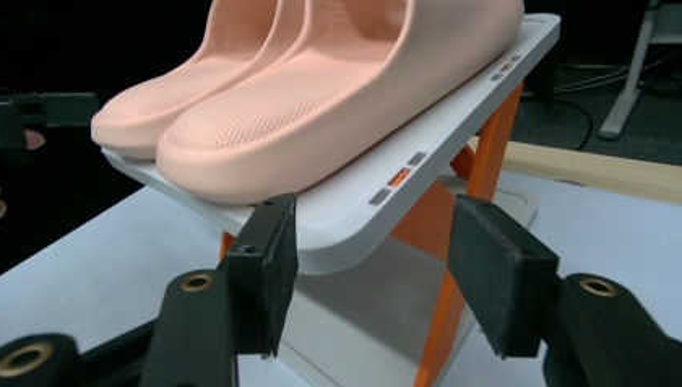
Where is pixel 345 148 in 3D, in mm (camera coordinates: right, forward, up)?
(2, 150, 19)

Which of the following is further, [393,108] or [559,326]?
[393,108]

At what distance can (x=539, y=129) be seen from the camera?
1.612m

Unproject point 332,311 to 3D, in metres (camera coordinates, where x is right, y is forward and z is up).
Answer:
(-0.008, 0.295, -0.098)

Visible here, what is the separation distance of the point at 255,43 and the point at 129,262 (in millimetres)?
310

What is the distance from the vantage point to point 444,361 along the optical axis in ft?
0.757

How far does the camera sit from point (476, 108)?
0.548 ft

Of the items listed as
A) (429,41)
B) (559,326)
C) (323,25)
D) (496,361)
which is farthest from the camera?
(496,361)

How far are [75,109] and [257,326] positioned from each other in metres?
0.288

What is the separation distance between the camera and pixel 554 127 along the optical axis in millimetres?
1591

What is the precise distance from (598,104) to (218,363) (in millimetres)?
2058

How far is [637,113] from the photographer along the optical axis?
1.523 metres

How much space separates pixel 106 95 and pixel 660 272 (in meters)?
1.208

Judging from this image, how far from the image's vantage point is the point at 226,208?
5.85 inches

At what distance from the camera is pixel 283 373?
271 millimetres

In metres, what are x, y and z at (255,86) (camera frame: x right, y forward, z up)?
(-0.041, 0.167, 0.051)

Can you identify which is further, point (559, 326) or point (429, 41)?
point (429, 41)

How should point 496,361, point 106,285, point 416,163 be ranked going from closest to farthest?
point 416,163 → point 496,361 → point 106,285

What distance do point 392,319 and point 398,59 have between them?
197 millimetres

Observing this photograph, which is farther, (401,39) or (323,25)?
(323,25)

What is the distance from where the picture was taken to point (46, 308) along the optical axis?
398 millimetres

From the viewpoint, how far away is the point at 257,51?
29.5 centimetres

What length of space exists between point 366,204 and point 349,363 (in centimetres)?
17.5
